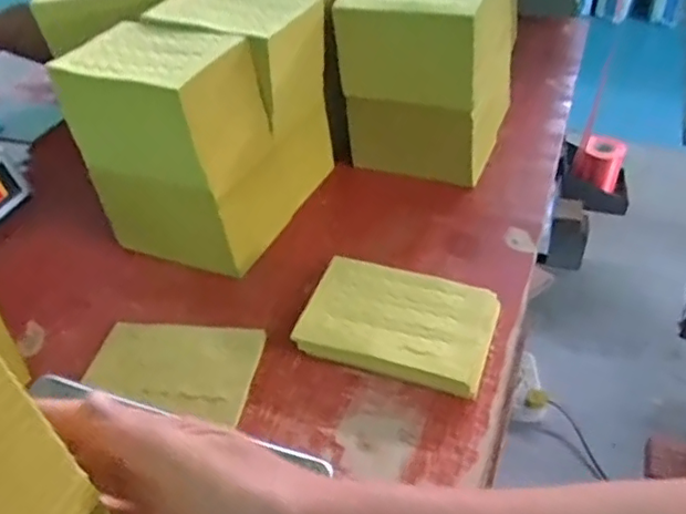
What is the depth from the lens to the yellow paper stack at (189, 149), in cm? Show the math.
Opposite edges: (63, 116), (320, 116)
Actual size parallel to the image plane ~ 27.1 cm
Apparent size = 320 - 63 = 257 px
Focal length ~ 650 px
Depth = focal length * actual size / apparent size = 650 * 27.1 / 257 = 68.5 cm
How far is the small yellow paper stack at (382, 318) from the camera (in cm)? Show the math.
Opposite edges: (309, 298), (490, 348)
Actual size parallel to the image plane ~ 17.6 cm
Apparent size = sqrt((490 - 309)**2 + (348 - 298)**2) = 188 px
Depth = focal length * actual size / apparent size = 650 * 17.6 / 188 = 60.9 cm
